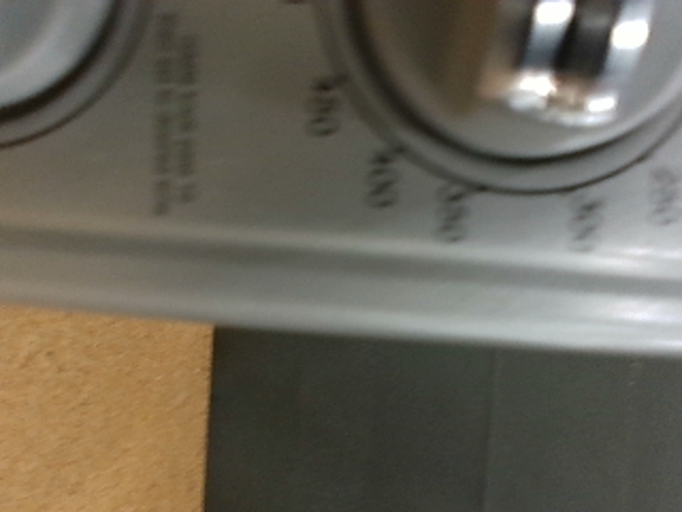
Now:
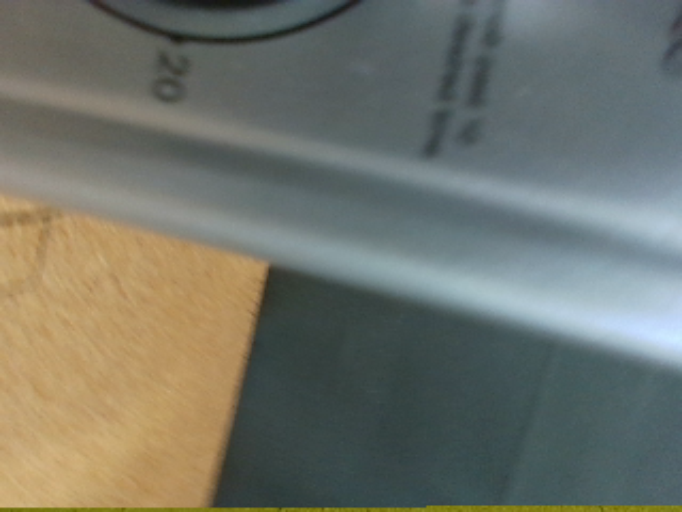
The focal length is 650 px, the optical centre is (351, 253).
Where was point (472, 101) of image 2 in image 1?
[183, 172]
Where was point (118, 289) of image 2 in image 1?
[55, 364]
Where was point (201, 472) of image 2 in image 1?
out of view
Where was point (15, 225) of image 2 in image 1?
out of view
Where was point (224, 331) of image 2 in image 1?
[179, 390]
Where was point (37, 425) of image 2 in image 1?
out of view
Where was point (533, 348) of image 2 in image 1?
[478, 358]
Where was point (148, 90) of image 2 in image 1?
out of view
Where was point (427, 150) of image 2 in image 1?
[159, 210]
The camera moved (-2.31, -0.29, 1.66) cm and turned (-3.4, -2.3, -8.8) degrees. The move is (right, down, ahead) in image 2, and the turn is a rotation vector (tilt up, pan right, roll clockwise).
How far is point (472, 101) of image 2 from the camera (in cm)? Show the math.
Match in image 1: (183, 172)
Lens distortion: small
With the camera's turn undone = (183, 172) rotated by (3.4, 2.3, 8.8) degrees = (226, 111)
Shift in x = 226 - 472 = -246 px
Pixels from centre = 226 - 351 = -125 px
Depth = (focal length · move right - pixels from centre · move ahead) / shift = (650 · (-2.31) - (-125) · 1.66) / (-246) = (-1501.5 - (-207.5)) / (-246) = -1294 / (-246) = 5.3 cm
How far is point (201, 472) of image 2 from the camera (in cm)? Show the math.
Match in image 1: out of view, so can't triangulate
Depth ≈ 43.5 cm
